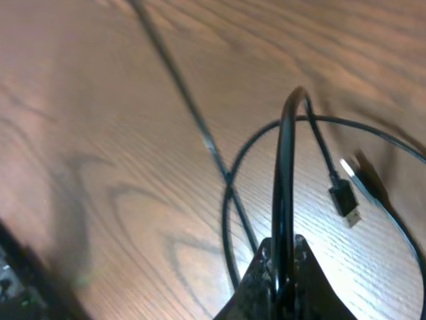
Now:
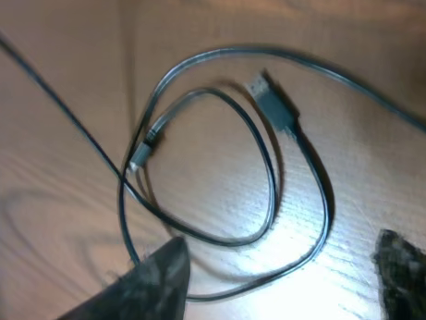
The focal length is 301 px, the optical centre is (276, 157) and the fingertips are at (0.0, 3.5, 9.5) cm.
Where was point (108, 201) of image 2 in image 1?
[204, 214]
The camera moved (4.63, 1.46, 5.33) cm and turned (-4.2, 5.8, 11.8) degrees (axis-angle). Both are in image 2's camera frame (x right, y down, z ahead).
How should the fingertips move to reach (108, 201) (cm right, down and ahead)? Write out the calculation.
Match in image 1: (204, 214)
Lens distortion: small
With the camera's turn undone = (204, 214) rotated by (4.2, -5.8, -11.8) degrees = (184, 210)
Parallax in x = 184 − 108 = 76 px
Pixels from centre = 184 − 276 = -92 px
Depth = (focal length × move right − pixels from centre × move ahead) ÷ parallax = (301 × 4.63 − (-92) × 5.33) ÷ 76 = (1393.63 − (-490.36)) ÷ 76 = 1883.99 ÷ 76 = 24.8 cm
Right of the camera = (x − centre x) × depth ÷ focal length = (108 − 276) × 24.8 ÷ 301 = -13.8 cm
Down from the camera = (y − centre y) × depth ÷ focal length = (201 − 157) × 24.8 ÷ 301 = 3.6 cm
From the fingertips = (right, down, depth) − fingertips = (-13.8, 3.6, 24.8) − (0.0, 3.5, 9.5) = (-13.8, 0.1, 15.3) cm
Between the fingers? no
